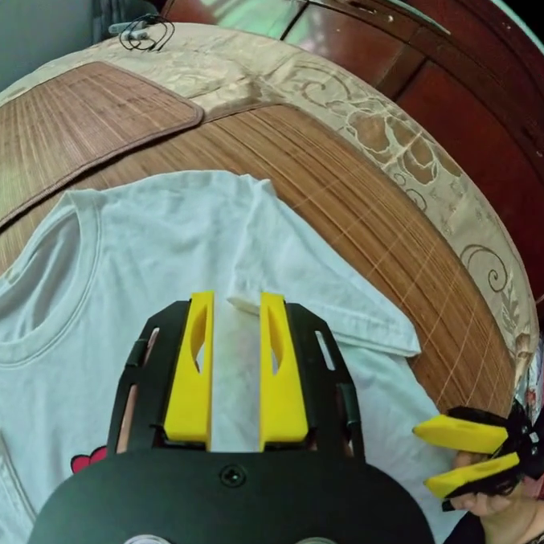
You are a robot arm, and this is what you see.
Seen from the camera, of the surface at x=353, y=146 and the surface at x=240, y=298 the further one is the surface at x=353, y=146.
The surface at x=238, y=337 is at a depth of 199 millimetres.
From the lens, the surface at x=341, y=108 is about 454 millimetres away.
The segment joining the surface at x=138, y=218 and the surface at x=341, y=108 has a length of 514 millimetres.
The surface at x=138, y=218 has a depth from the camera of 214 millimetres.
The photo places the surface at x=68, y=311 at a depth of 149 millimetres.
The photo places the surface at x=162, y=188 at a depth of 240 millimetres.
